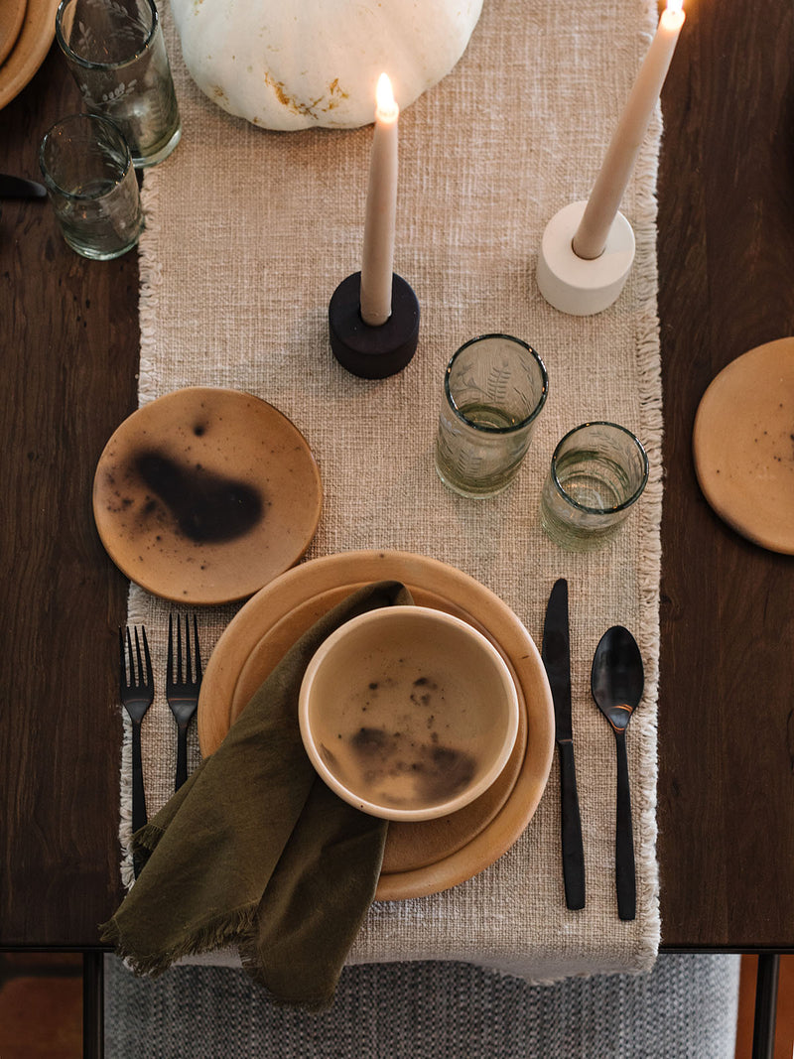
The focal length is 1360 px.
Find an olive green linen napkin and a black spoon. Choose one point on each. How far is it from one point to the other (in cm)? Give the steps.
Olive green linen napkin: at (258, 849), depth ~ 88.4 cm
Black spoon: at (619, 710), depth ~ 98.2 cm
Offset across the image ~ 26.2 cm
Depth offset = 98.2 - 88.4 = 9.8 cm
Total distance = sqrt(offset across the image**2 + depth offset**2) = sqrt(26.2**2 + 9.8**2) = 28.0 cm
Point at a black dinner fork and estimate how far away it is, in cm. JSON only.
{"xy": [136, 709], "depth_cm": 98.1}
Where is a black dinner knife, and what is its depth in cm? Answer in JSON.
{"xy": [564, 739], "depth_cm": 97.4}
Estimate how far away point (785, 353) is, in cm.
104.1
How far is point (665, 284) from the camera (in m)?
1.073
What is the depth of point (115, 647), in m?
0.999
